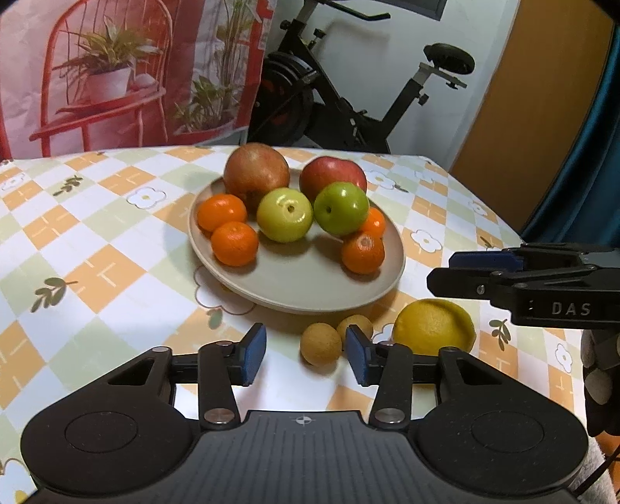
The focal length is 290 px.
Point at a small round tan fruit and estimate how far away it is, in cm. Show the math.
Location: (319, 343)
Endpoints: (320, 322), (320, 365)
Apparent size = 365 - 322 = 43 px
Real size ~ 2.7 cm
Depth = focal length * real size / apparent size = 290 * 2.7 / 43 = 18.2 cm
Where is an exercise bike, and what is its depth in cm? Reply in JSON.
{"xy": [287, 113], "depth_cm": 120.5}
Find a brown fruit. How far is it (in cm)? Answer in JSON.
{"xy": [255, 170], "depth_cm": 24.5}
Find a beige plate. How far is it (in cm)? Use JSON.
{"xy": [300, 277], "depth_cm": 23.4}
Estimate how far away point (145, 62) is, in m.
0.583
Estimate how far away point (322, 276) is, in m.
0.240
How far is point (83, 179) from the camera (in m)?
0.271
